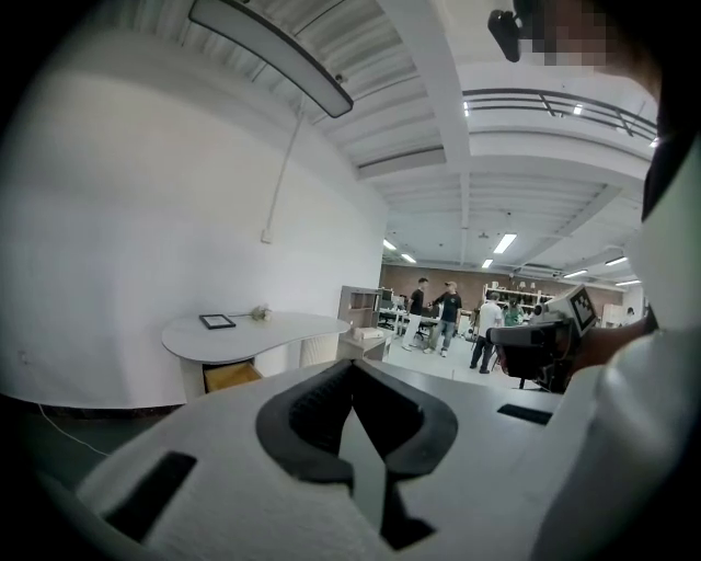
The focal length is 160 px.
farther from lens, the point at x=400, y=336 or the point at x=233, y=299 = point at x=400, y=336
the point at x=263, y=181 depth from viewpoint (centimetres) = 106.7
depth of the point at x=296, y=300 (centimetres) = 145.8
